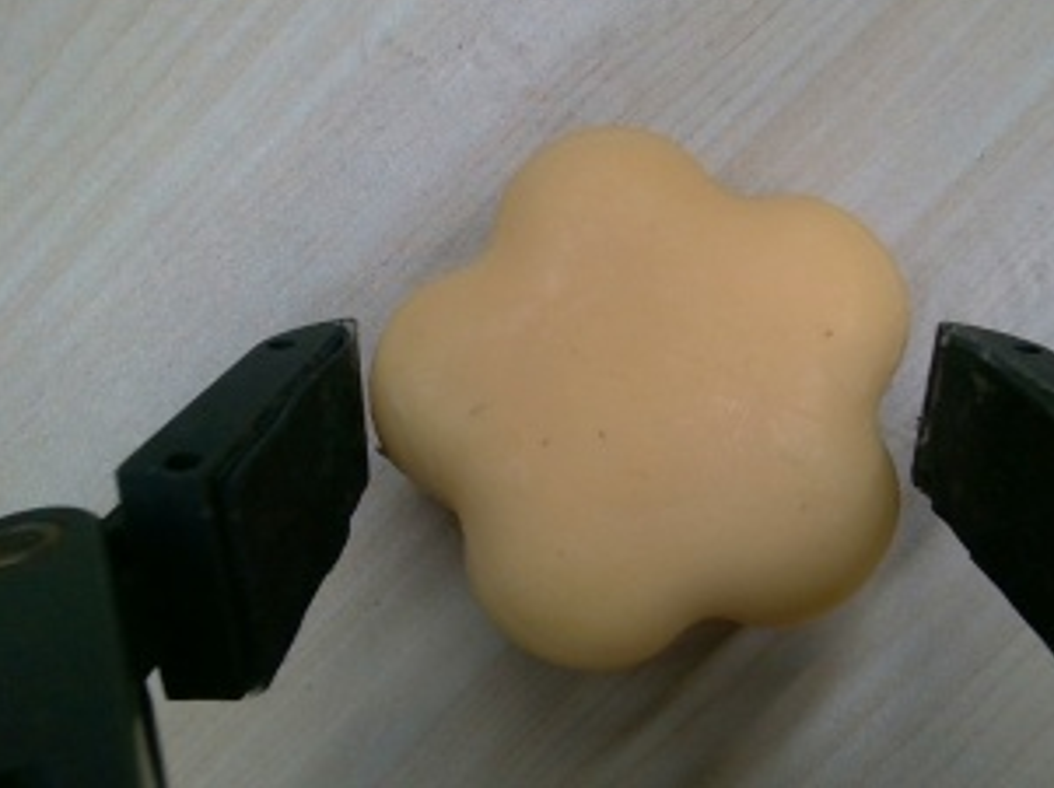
Q: How wide does the hand have to open to take the flower-shaped yellow soap bar seen at (628, 383)? [cm]
A: 5.6 centimetres
